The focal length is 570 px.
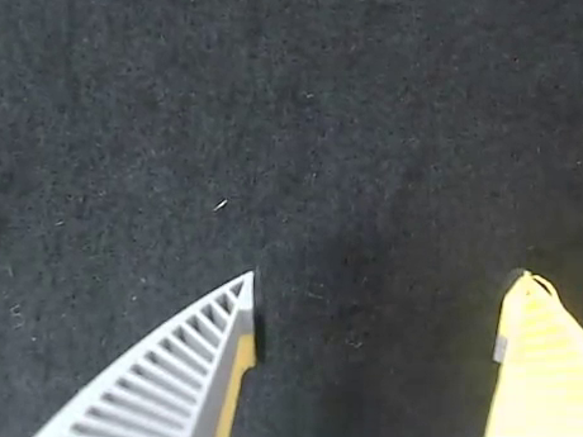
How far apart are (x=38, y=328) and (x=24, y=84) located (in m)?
0.076

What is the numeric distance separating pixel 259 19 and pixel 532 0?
3.27 inches

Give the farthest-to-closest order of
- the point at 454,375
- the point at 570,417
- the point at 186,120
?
the point at 186,120 > the point at 454,375 > the point at 570,417

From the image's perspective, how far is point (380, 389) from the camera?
15.4 centimetres

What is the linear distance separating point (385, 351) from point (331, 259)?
0.029 m

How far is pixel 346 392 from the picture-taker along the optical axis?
0.155 meters

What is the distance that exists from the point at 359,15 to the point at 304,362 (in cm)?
10.5

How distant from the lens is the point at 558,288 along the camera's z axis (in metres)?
0.155

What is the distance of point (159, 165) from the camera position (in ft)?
0.563

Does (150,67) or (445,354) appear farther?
(150,67)

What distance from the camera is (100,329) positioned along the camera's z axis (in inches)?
6.43

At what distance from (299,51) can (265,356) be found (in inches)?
3.58

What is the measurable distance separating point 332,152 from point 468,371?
0.070 m

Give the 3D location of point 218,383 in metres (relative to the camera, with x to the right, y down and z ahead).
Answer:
(-0.012, 0.028, 0.100)

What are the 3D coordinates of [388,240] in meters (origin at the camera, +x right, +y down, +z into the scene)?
(0.027, 0.006, 0.162)

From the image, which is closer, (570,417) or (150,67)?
(570,417)

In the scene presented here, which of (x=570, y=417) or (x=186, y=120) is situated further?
(x=186, y=120)

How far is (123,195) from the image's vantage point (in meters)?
0.171

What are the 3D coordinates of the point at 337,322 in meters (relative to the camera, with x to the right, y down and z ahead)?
(0.013, 0.028, 0.158)

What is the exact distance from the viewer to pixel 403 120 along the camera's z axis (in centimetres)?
16.8

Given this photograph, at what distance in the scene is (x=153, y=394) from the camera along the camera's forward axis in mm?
93

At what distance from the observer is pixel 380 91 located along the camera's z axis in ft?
0.559

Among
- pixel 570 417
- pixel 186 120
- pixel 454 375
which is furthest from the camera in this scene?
pixel 186 120
